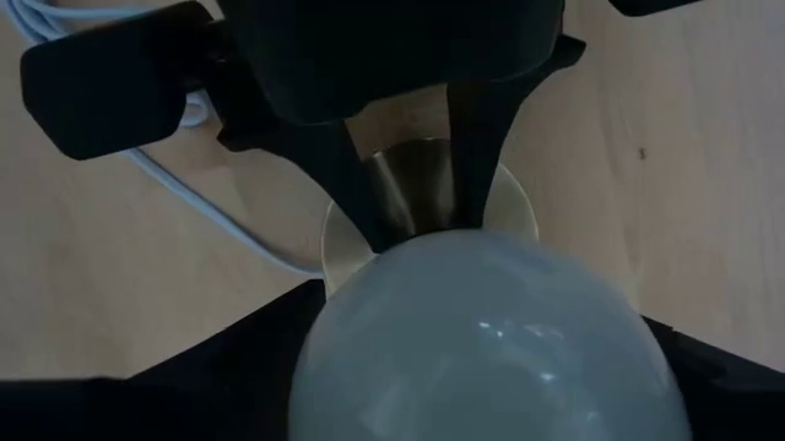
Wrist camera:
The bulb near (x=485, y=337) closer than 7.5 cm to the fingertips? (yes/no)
yes
